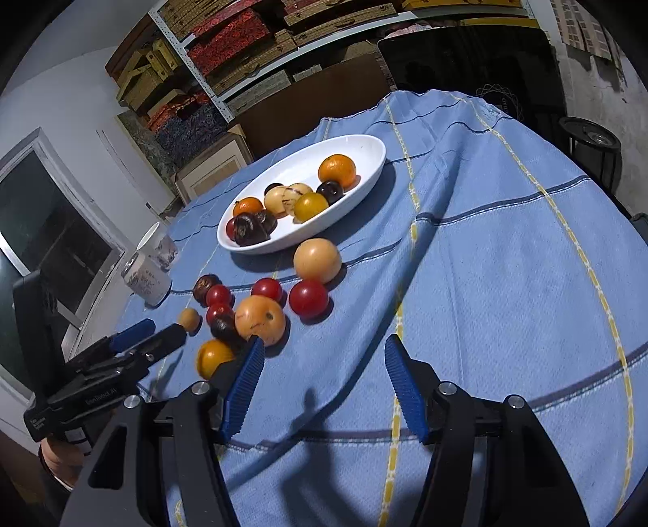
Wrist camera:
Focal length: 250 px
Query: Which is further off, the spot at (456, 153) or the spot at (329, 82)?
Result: the spot at (329, 82)
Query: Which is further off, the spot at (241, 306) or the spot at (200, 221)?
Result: the spot at (200, 221)
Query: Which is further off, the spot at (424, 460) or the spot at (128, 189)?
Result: the spot at (128, 189)
